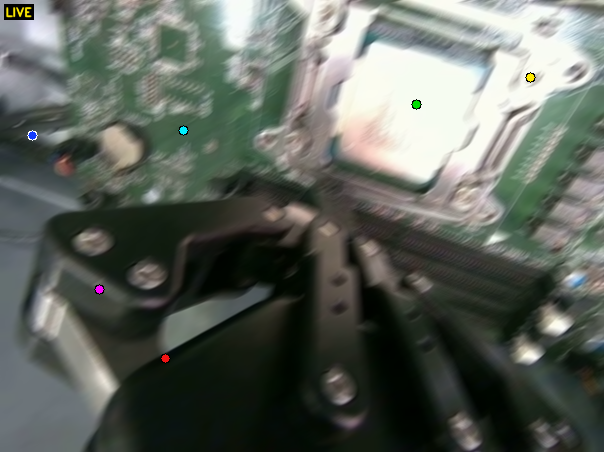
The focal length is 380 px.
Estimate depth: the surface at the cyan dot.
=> 16.3 cm
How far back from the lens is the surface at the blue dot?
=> 20.7 cm
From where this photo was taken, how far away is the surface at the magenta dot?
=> 6.4 cm
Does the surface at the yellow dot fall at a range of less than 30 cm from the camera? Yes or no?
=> yes
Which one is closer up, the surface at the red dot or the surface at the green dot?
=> the surface at the red dot
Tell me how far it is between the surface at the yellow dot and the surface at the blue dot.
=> 24.0 cm
